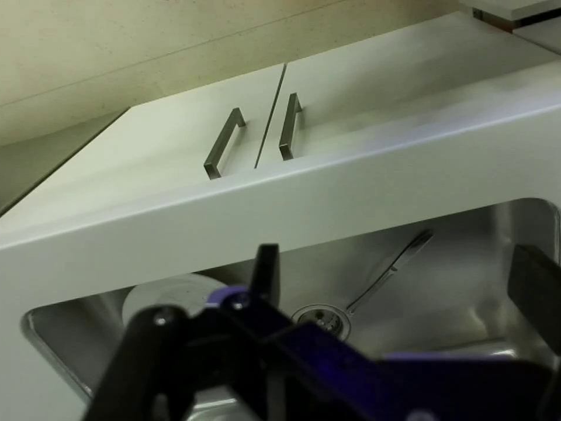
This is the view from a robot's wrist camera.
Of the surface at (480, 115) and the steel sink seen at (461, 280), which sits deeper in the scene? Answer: The steel sink seen at (461, 280).
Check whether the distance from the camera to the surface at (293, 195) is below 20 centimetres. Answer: No.
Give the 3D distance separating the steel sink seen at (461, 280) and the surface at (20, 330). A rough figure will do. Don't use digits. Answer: Sixty-six centimetres.
